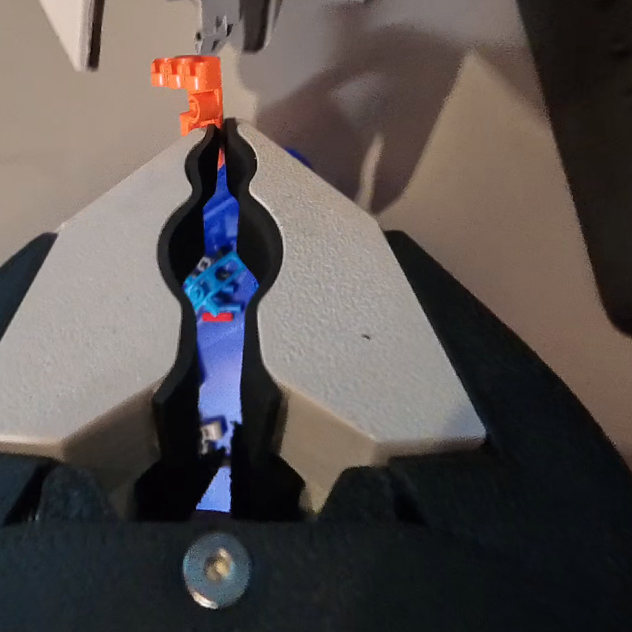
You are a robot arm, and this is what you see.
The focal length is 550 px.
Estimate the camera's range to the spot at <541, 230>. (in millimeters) 255 millimeters
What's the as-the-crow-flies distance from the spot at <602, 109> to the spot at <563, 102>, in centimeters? 1.4 centimeters
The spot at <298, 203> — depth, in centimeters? 10.1 centimeters
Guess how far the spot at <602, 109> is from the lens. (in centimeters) 22.8 centimeters
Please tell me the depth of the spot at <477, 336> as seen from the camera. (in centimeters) 8.4 centimeters
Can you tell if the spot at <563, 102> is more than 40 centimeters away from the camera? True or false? False
